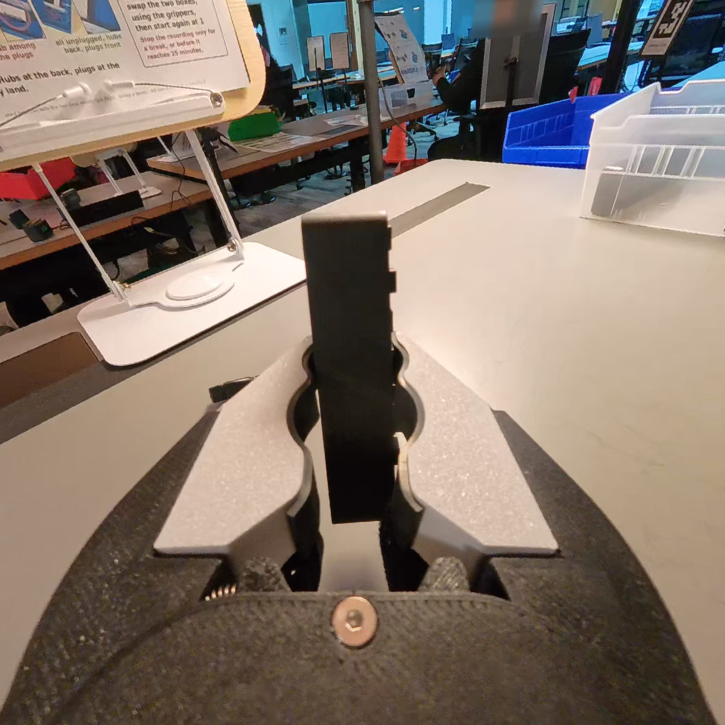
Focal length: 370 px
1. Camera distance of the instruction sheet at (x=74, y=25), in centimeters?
30.1 centimeters
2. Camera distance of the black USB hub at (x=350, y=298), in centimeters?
10.5 centimeters
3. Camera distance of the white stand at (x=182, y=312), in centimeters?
36.8 centimeters
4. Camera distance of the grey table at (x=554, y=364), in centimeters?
26.2 centimeters
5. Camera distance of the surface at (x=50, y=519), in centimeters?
20.3 centimeters
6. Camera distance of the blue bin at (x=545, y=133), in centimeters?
78.3 centimeters
